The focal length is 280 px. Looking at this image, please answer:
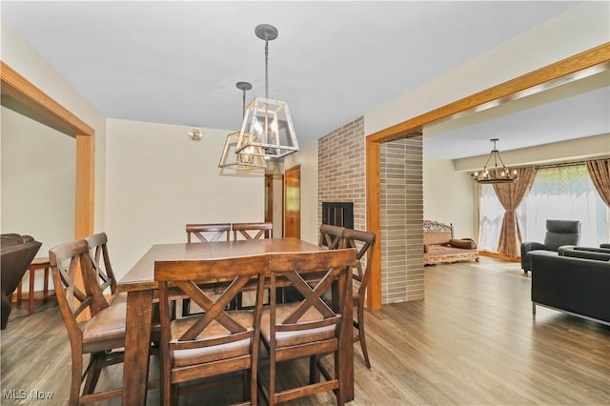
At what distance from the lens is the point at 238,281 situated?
4.32 feet

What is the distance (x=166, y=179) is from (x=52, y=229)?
1.57 m

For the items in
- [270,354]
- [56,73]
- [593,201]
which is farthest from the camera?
[593,201]

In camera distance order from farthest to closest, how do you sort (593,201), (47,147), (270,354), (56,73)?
1. (593,201)
2. (47,147)
3. (56,73)
4. (270,354)

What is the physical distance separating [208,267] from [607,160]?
7284 mm

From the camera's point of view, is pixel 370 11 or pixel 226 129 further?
pixel 226 129

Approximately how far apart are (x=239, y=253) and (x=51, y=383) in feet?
4.97

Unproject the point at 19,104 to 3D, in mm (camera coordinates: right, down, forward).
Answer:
(-3646, -1260, 3559)

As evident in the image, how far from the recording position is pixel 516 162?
6.19 metres

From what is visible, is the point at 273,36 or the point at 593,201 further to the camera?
the point at 593,201

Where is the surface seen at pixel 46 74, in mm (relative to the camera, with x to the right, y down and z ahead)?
(-2044, -1013, 2201)

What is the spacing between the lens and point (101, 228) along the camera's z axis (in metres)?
3.50

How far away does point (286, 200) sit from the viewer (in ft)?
21.4

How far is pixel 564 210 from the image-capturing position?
5930 mm

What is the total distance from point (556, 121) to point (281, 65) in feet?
13.6

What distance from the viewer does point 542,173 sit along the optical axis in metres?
6.27

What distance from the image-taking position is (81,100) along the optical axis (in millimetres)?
2877

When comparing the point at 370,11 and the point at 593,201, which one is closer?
the point at 370,11

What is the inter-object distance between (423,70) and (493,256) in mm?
6469

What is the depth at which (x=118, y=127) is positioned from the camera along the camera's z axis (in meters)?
3.70

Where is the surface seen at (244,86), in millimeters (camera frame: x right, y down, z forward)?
(-577, -1113, 2656)

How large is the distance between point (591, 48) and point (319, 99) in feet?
6.82

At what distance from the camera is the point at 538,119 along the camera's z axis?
390 centimetres
